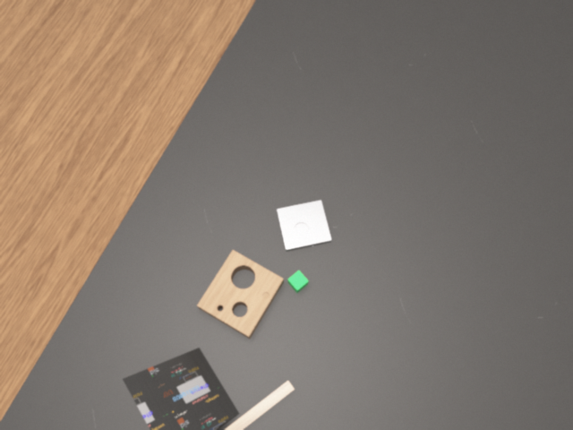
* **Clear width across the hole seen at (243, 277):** 4.0 centimeters
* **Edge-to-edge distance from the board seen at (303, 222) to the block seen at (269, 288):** 4.9 centimeters
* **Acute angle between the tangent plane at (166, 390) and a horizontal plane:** 49°
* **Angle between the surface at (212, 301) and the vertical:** 89°
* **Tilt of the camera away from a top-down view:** 20°
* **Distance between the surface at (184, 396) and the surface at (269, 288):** 21.3 centimeters
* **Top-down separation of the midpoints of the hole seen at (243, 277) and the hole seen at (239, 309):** 5.4 centimeters
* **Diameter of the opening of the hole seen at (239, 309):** 2.6 centimeters
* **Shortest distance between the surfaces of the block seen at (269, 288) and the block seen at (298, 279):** 0.7 centimeters
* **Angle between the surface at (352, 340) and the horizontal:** 0°
